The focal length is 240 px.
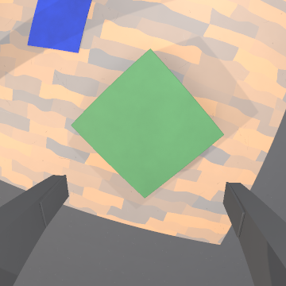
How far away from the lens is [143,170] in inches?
13.69

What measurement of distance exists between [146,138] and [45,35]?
251 millimetres

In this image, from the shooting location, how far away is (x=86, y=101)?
390mm

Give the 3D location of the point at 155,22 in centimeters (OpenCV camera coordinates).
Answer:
(1.6, -19.2, 34.2)

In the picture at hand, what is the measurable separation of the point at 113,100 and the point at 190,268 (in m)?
1.571

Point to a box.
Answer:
[147, 125]

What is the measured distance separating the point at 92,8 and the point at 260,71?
0.986 ft

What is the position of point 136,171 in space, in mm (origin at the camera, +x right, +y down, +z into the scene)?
(-10, 42, 349)

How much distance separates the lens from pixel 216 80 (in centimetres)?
36.4

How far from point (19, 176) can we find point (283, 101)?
536 millimetres

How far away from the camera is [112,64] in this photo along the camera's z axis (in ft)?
1.209

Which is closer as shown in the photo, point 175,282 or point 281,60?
point 281,60

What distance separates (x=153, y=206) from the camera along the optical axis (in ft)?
1.461

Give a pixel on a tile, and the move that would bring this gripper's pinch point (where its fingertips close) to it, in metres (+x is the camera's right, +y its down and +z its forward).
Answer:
(59, 24), offset (-0.146, -0.227, 0.215)

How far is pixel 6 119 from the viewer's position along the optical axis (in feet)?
1.348

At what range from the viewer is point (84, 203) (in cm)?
45.4

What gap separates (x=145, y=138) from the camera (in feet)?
1.090
